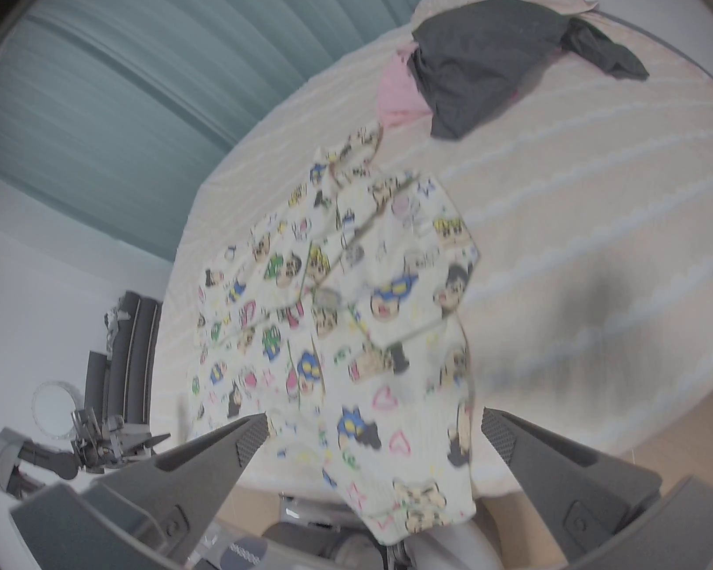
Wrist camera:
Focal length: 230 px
Find the distance between the spot at pixel (x=375, y=123) and the camera.
Answer: Around 364mm.
Find the distance between the spot at pixel (x=267, y=362) and the camera.
Answer: Around 299mm.
Find the distance between the spot at pixel (x=233, y=204) and the camera.
Answer: Around 658mm.
Find the distance between the spot at pixel (x=398, y=326) and the camera.
Answer: Around 203mm.
Find the distance between the spot at pixel (x=253, y=371) and the camera.
Answer: Around 308mm.
Find the distance between the spot at pixel (x=542, y=323) and the camera.
Answer: Around 152mm.
Along the viewing direction, how far away is the spot at pixel (x=206, y=237)?
Answer: Around 715mm.
